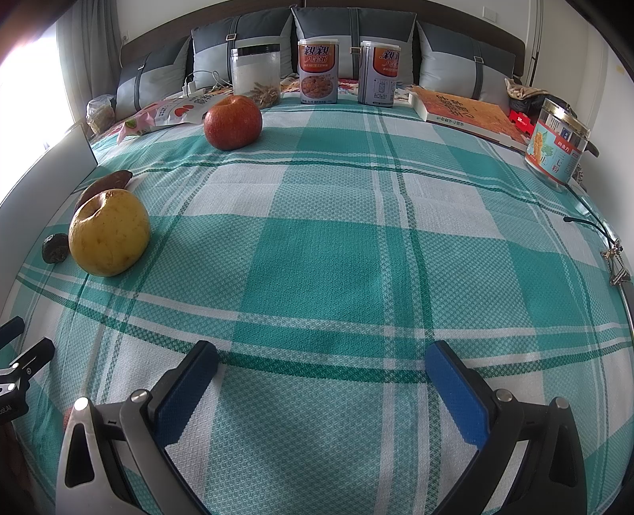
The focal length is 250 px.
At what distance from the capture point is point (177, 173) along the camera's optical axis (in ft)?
0.71

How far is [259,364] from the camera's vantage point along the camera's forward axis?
103 millimetres

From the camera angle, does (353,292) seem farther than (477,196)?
No

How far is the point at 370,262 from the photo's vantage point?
13.9 centimetres

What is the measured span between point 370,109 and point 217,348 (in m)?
0.38

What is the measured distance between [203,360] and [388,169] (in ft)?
0.67

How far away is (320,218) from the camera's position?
0.16m

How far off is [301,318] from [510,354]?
0.394 feet

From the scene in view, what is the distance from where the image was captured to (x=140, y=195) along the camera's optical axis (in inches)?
7.82

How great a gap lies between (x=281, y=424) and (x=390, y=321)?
0.234ft

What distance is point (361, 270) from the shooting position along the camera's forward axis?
136 millimetres

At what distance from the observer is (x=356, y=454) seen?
0.08 m

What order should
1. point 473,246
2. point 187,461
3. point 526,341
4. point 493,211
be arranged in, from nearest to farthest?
point 187,461
point 526,341
point 473,246
point 493,211

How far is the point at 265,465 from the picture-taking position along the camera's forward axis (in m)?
0.07

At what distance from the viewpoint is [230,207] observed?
6.85 inches

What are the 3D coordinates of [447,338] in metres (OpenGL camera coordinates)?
(0.067, -0.040, -0.107)

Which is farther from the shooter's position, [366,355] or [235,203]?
[235,203]

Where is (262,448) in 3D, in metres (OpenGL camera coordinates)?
(-0.023, -0.080, -0.078)

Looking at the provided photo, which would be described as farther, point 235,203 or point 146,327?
point 235,203

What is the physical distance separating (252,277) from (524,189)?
30.5cm

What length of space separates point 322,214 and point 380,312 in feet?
0.26

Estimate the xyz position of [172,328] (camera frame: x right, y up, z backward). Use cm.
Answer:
(-8.0, -3.8, -11.3)

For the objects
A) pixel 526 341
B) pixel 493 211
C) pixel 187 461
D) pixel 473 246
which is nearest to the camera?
pixel 187 461
